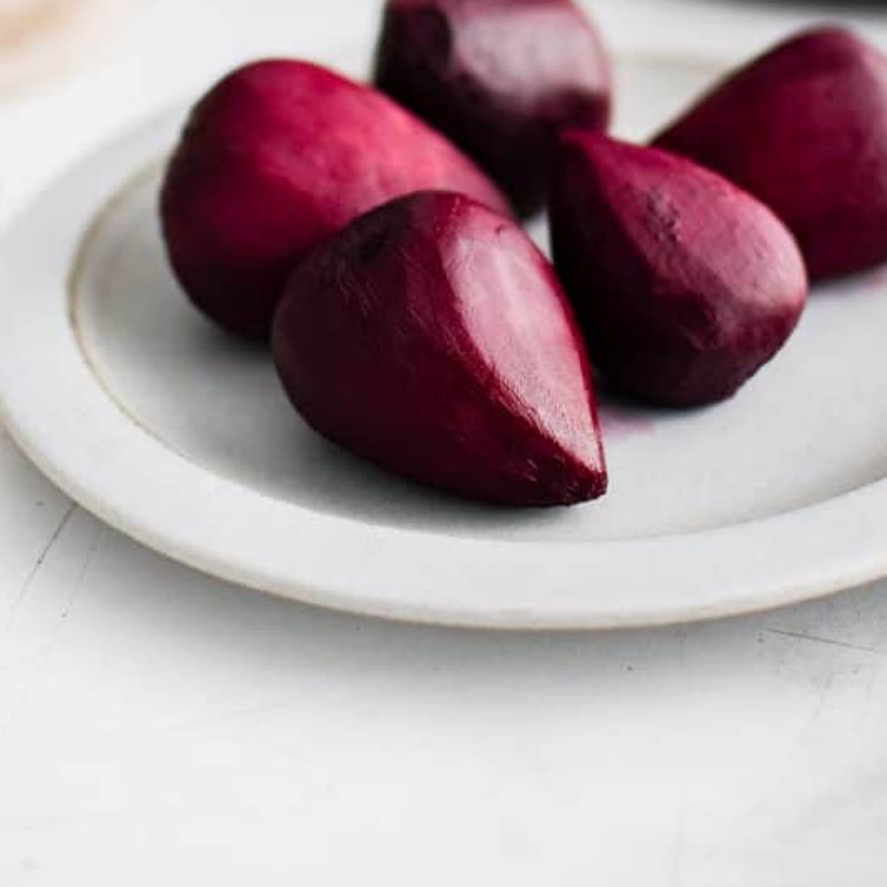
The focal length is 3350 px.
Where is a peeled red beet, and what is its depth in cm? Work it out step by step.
Position in the image: (289, 180)
Endpoints: (167, 247), (409, 114)
Size in pixels = sqrt((409 - 167)^2 + (247 - 114)^2) = 276 px
Actual size: about 6.1 cm
Depth = focal length * actual size / size in pixels = 3350 * 6.1 / 276 = 74.0 cm
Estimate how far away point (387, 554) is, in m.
0.668
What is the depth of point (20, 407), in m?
0.712
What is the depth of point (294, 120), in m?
0.744
